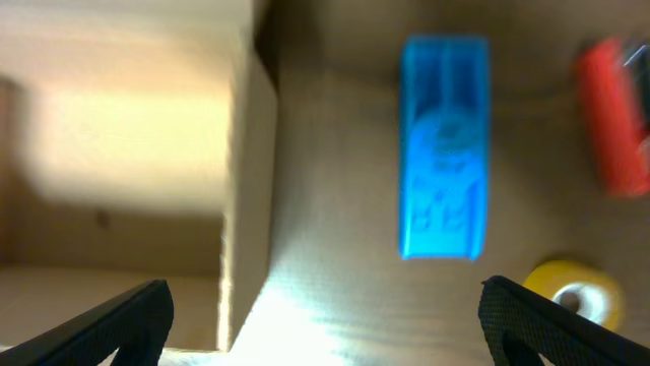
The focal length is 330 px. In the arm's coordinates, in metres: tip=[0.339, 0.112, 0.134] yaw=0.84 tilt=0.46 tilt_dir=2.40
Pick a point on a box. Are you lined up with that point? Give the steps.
Box: at (138, 108)
Going straight down, the gripper lands at: (322, 236)
Gap right in the image ≈ -0.132 m
Gap up in the image ≈ 0.091 m
Image right, in the arm's axes = (cos(yaw), sin(yaw)) = (cos(0.84), sin(0.84)) = (0.667, 0.745)
Image up, in the arm's axes = (-sin(yaw), cos(yaw)) = (-0.745, 0.667)
Move = gap right · image right + gap up · image up = -0.132 · (0.667, 0.745) + 0.091 · (-0.745, 0.667) = (-0.156, -0.038) m
Goal = tip + move = (0.339, 0.112) + (-0.156, -0.038) = (0.183, 0.074) m
Distance to move = √((-0.156)² + (-0.038)²) = 0.161 m
Lined up (within 0.02 m)? 0.161 ≥ 0.02, so no
